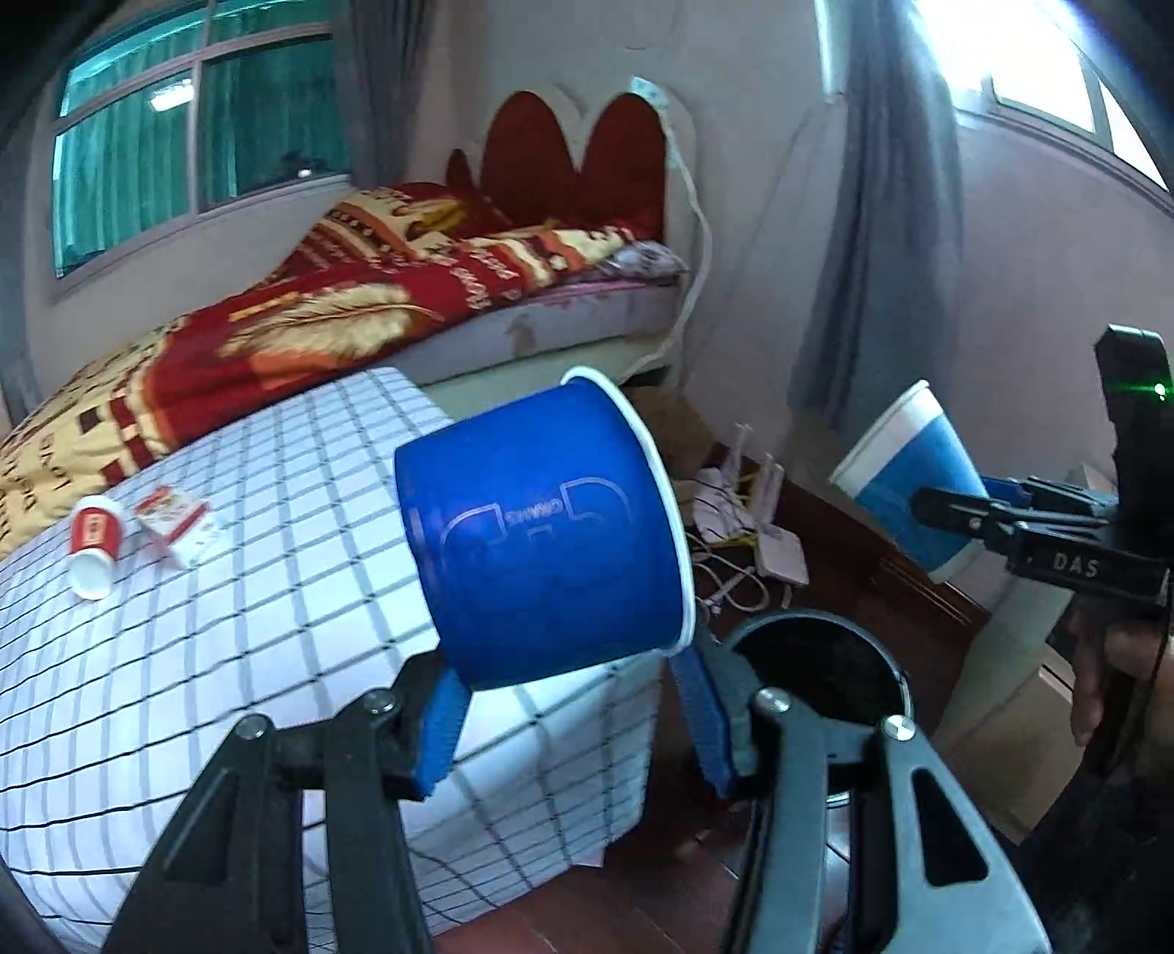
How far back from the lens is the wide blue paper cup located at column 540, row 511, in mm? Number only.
84
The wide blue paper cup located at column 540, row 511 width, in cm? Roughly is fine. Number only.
5
